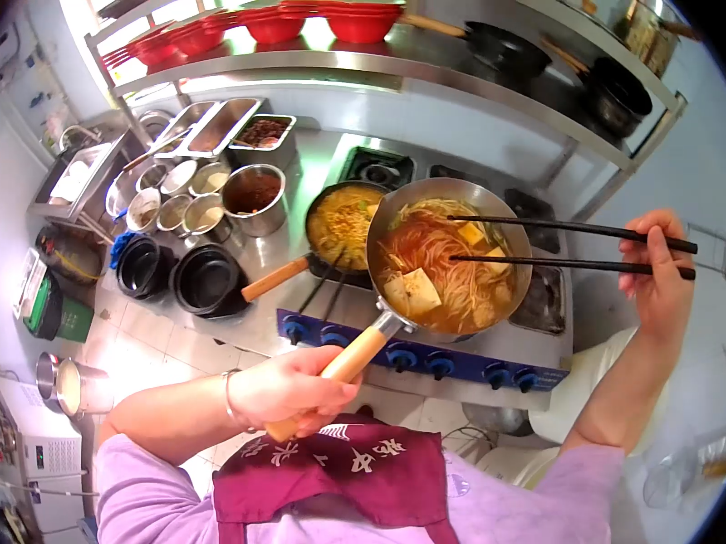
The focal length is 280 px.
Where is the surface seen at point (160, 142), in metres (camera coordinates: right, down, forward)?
(-0.760, -0.506, 0.774)

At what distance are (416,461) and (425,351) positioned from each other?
0.335 m

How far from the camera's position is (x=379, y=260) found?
324 mm

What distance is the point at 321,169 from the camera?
1049 millimetres

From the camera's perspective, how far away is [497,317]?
0.904 feet

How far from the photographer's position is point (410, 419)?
1.293 metres

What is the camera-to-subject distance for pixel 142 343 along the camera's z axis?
1402 millimetres

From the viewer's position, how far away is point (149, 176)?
768mm

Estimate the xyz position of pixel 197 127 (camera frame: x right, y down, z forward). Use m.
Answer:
(-0.586, -0.531, 0.781)

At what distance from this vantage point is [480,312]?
0.279 m

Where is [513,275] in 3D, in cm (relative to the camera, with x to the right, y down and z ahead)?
(17.7, 0.3, 29.3)

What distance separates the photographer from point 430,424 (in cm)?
125.6

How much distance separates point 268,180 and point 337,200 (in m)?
0.333

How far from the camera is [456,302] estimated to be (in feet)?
0.955

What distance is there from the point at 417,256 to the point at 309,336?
34.0cm

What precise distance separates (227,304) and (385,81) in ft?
2.735

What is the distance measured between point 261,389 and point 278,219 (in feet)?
2.149
